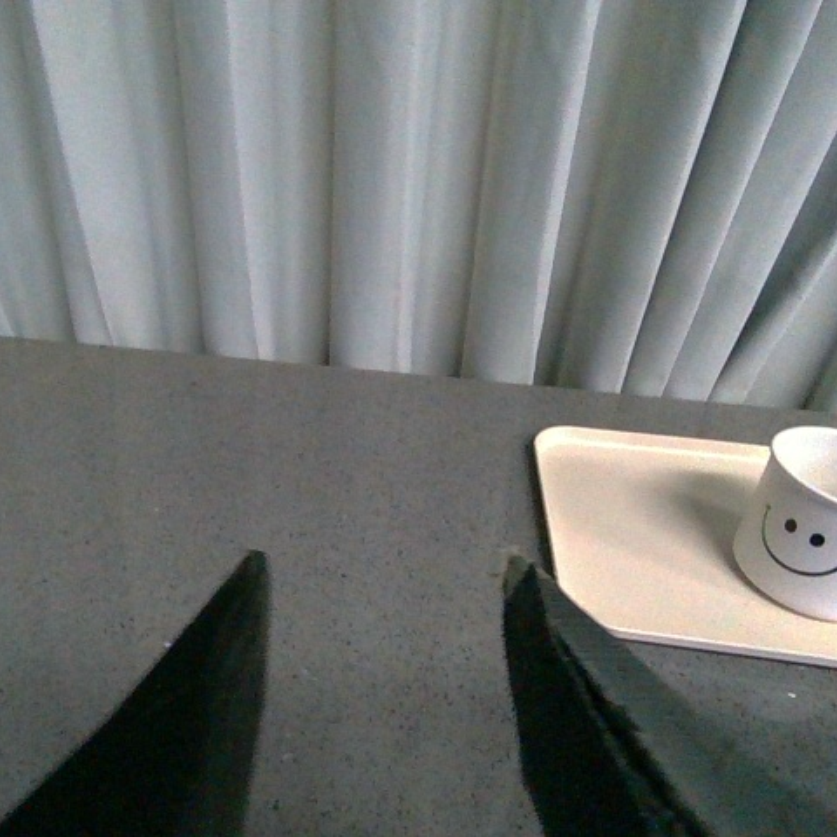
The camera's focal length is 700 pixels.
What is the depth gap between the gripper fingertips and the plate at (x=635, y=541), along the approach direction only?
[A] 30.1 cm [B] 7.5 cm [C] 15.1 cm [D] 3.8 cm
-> A
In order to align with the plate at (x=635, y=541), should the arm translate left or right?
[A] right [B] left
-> A
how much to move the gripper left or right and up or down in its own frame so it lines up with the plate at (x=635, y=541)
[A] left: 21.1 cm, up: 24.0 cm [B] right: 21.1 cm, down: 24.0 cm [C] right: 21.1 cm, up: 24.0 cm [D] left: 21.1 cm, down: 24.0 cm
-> B
